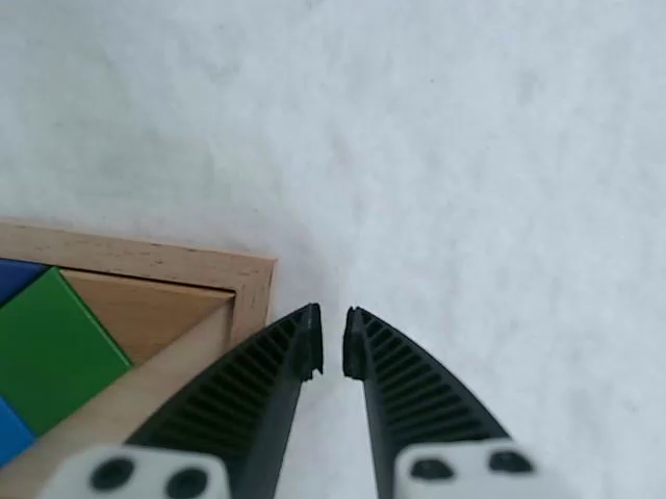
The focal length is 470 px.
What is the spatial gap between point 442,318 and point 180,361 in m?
0.081

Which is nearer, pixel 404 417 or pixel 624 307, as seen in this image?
pixel 404 417

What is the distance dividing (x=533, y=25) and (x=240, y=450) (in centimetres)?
13.4

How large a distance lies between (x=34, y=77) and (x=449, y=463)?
0.487 ft

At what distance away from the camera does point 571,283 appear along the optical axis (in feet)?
0.469

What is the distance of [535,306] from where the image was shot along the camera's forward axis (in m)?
0.144

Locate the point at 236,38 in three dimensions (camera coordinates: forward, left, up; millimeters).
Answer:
(135, 30, 61)

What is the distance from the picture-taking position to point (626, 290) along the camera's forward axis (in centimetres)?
14.3

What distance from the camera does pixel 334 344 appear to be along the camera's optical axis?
14.5cm

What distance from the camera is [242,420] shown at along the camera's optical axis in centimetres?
9.0

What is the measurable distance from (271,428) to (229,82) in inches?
3.80

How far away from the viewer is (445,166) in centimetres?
13.9

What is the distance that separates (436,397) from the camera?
94mm

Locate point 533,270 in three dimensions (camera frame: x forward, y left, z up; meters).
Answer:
(0.143, -0.058, -0.006)

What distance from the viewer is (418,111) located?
0.452ft

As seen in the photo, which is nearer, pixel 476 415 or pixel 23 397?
pixel 476 415

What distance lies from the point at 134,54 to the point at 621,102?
14.2cm

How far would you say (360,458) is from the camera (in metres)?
0.149

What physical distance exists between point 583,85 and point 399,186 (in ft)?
0.199

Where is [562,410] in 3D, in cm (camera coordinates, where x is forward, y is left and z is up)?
(14.7, -6.9, -5.0)
